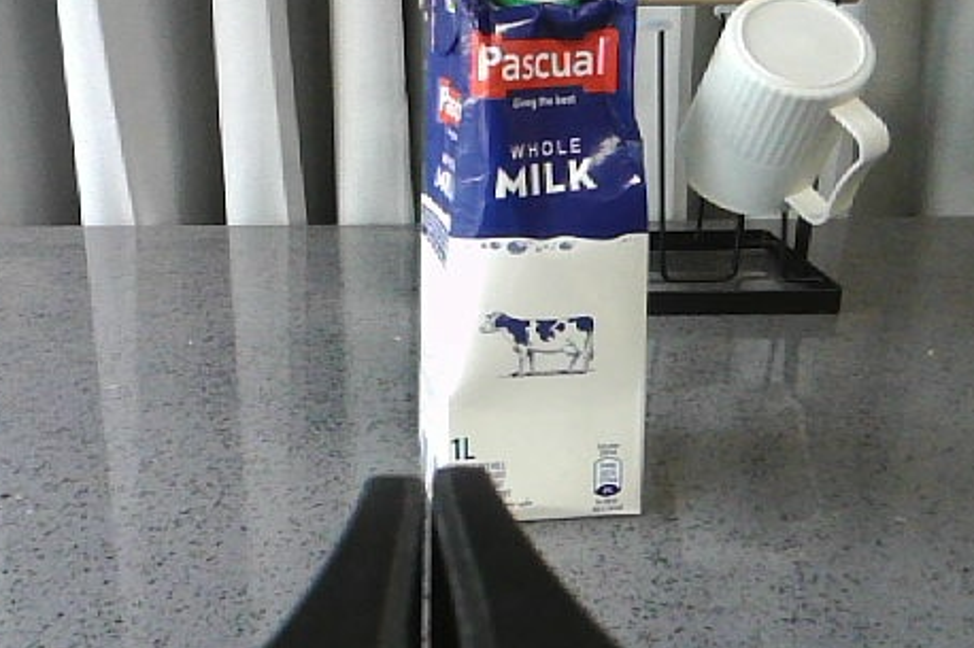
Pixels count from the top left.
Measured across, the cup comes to 3.9 inches.
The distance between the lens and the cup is 20.5 inches.
